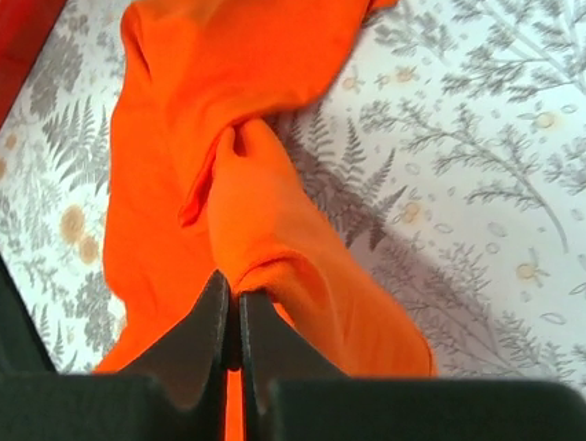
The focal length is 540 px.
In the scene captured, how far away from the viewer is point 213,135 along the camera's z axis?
40.6 cm

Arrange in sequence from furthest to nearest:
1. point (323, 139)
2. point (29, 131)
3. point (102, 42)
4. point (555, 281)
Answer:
1. point (29, 131)
2. point (102, 42)
3. point (323, 139)
4. point (555, 281)

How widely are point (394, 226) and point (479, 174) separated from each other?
0.063 metres

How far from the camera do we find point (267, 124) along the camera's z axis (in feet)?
1.411

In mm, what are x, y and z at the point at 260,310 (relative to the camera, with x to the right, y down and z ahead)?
(-7, 18, 110)

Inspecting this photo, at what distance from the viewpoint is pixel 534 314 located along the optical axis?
0.323 meters

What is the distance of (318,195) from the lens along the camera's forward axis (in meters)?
0.405

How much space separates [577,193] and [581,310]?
0.065 m

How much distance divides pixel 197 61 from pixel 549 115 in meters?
0.261

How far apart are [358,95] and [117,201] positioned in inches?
9.47

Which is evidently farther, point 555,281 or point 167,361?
point 555,281

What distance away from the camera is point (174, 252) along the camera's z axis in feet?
1.485

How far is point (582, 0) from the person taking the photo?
0.330 metres

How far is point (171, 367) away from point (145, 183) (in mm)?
414

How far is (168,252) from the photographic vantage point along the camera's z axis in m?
0.455

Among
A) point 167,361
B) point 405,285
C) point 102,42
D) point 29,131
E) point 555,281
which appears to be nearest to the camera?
point 167,361

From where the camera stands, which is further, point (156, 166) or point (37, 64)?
point (37, 64)

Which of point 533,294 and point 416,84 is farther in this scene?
point 416,84

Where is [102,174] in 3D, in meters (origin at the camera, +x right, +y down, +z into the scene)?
(-0.195, -0.047, 0.537)

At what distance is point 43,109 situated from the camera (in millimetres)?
607

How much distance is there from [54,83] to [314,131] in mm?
360

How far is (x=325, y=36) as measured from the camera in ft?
1.325

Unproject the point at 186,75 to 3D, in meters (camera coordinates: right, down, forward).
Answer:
(-0.088, -0.119, 0.437)
